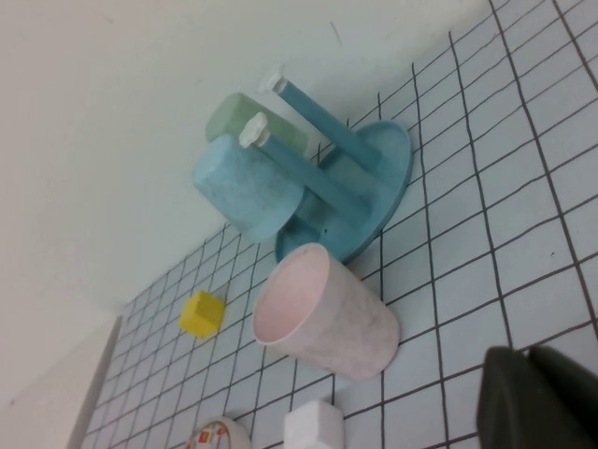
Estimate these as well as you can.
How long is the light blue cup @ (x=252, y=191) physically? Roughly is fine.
About 99 mm.
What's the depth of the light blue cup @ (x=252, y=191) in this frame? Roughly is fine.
About 507 mm.
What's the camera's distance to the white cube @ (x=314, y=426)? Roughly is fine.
About 386 mm.
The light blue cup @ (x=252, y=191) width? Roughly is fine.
About 67 mm.
